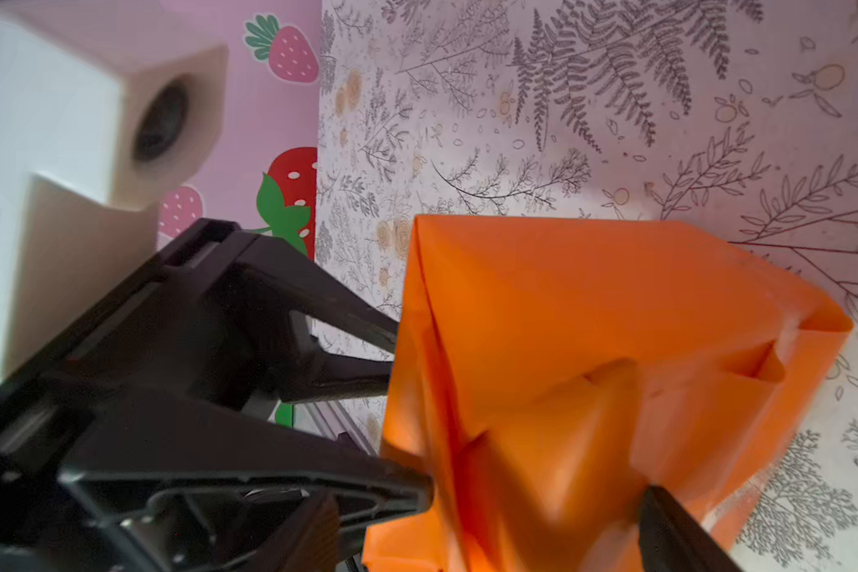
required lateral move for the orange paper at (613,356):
right
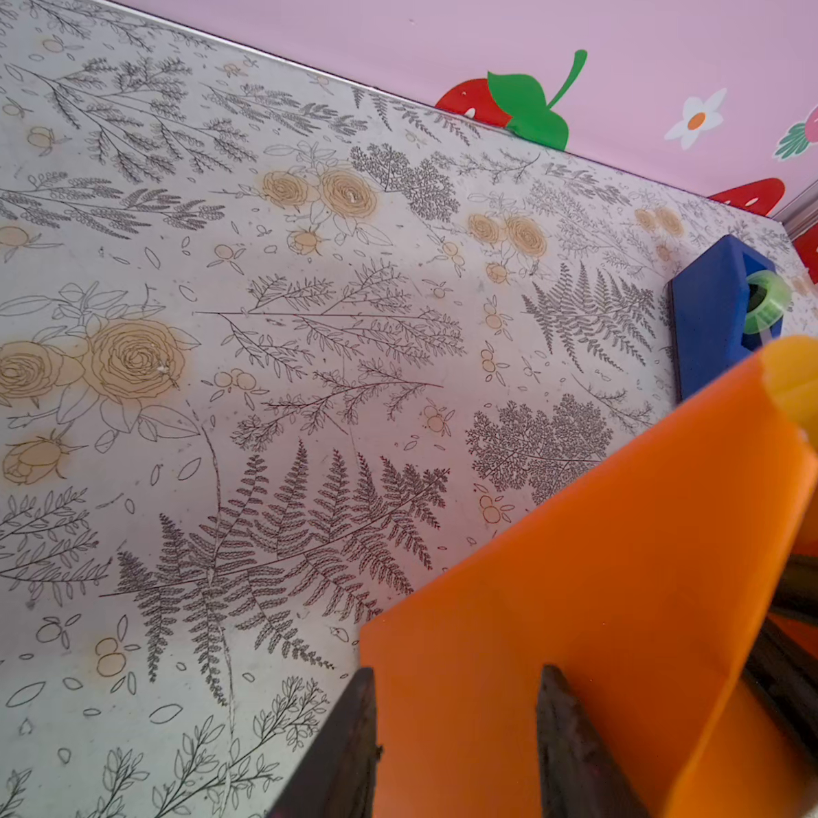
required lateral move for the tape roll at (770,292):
right
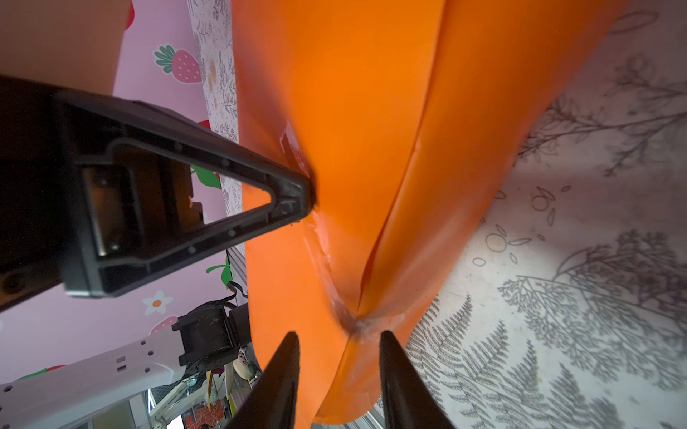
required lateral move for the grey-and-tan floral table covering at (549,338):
right
